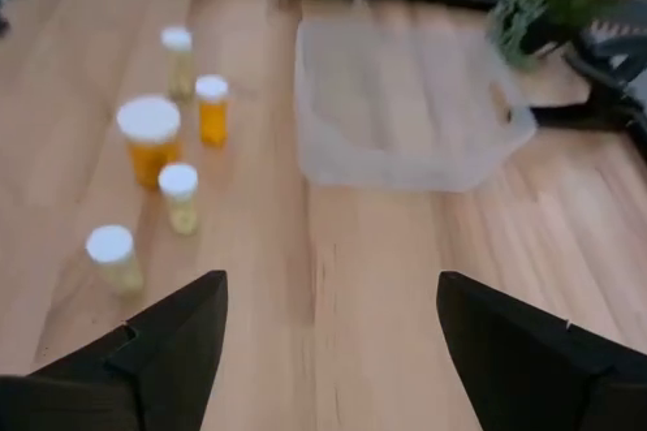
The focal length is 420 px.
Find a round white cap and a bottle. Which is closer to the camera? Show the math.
Round white cap: at (212, 86), depth: about 34.6 cm
Bottle: at (177, 179), depth: about 28.9 cm
Comparison: 28.9 < 34.6
Closer: bottle
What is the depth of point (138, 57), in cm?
44.4
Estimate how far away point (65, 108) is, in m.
0.389
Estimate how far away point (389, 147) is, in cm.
42.3
